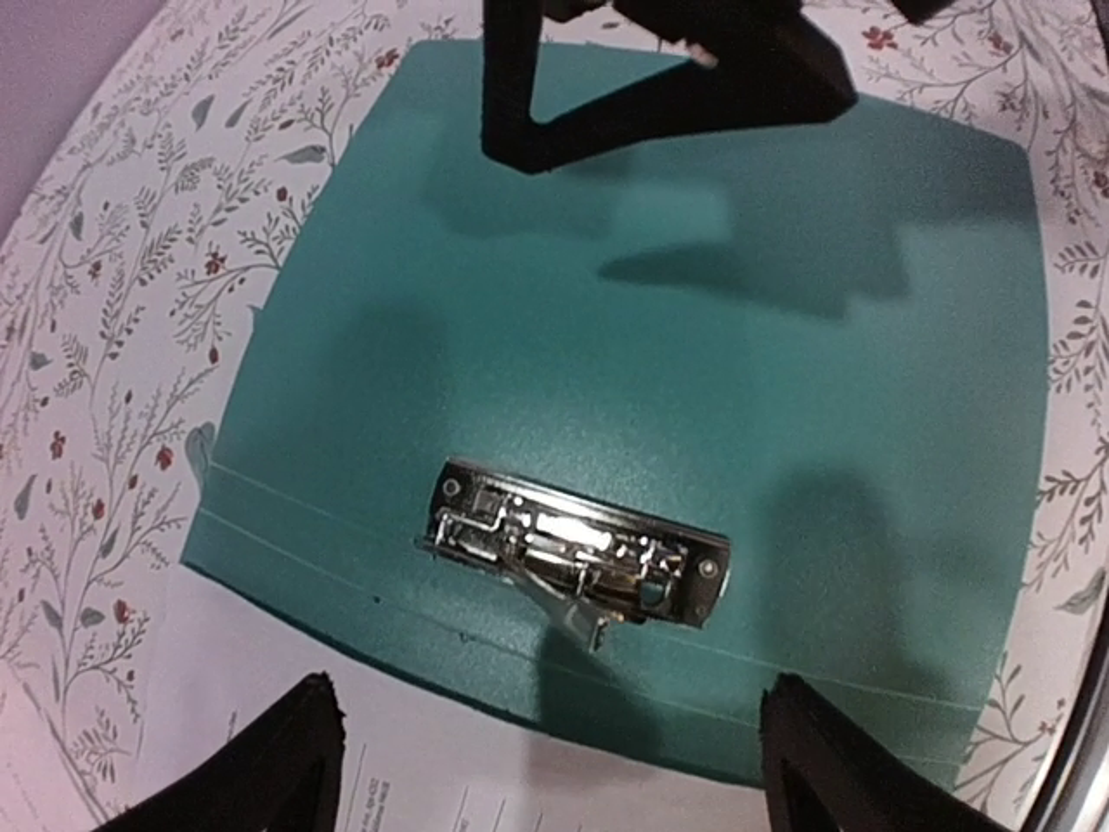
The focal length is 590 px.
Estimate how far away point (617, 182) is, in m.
0.216
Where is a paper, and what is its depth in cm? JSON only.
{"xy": [434, 763], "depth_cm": 17.1}
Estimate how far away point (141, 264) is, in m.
0.267
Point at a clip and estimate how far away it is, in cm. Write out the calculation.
Pixel: (595, 562)
Endpoints: (554, 620), (590, 499)
Apparent size = sqrt((590 - 554)^2 + (620 - 499)^2) = 126 px
Physical size ≈ 4.1 cm
Distance from the camera = focal length * physical size / apparent size = 590 * 4.1 / 126 = 19.2 cm
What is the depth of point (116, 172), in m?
0.301
